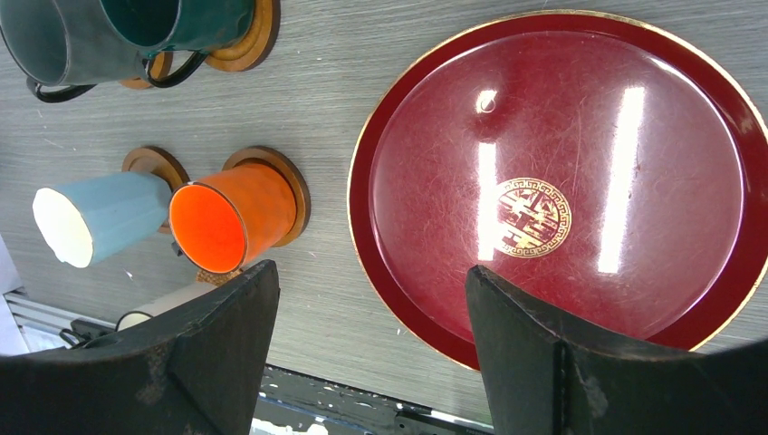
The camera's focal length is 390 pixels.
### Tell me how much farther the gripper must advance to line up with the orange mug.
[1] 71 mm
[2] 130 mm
2

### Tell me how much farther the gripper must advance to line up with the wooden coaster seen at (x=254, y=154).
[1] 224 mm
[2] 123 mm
1

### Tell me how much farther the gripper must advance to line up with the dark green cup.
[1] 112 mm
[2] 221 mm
2

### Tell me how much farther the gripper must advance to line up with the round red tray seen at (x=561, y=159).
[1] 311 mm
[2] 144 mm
2

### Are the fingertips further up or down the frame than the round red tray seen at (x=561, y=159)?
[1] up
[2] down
2

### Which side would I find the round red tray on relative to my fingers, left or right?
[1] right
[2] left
1

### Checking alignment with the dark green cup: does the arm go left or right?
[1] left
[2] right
1

